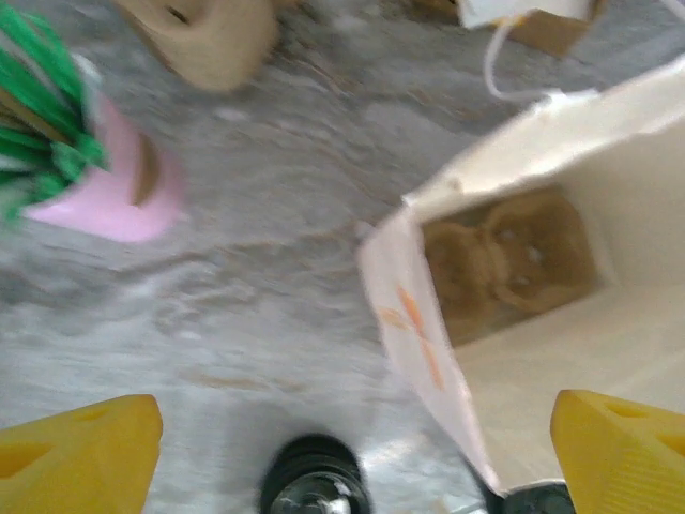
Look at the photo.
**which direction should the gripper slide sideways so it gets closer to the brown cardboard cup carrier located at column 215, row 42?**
left

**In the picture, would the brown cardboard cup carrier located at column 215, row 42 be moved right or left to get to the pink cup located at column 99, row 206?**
left

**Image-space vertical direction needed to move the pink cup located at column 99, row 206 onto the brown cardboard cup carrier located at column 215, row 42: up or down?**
up

